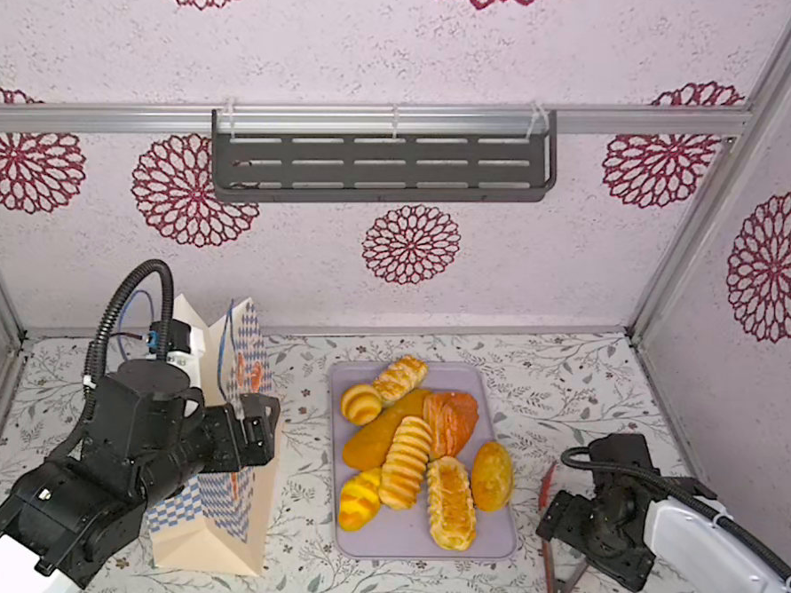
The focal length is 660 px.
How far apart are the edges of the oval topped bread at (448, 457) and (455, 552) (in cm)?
14.4
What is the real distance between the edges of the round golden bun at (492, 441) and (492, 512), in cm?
11.2
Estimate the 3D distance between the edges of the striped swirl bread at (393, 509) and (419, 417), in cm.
14.6
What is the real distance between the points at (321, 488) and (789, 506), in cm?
65.5
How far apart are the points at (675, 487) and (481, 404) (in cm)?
48.7
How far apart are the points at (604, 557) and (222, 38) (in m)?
0.82
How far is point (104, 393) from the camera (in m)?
0.49
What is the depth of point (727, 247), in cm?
104.2
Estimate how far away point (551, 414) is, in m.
1.13
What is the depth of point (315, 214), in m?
1.10
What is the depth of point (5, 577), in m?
0.44
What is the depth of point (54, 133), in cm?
97.8
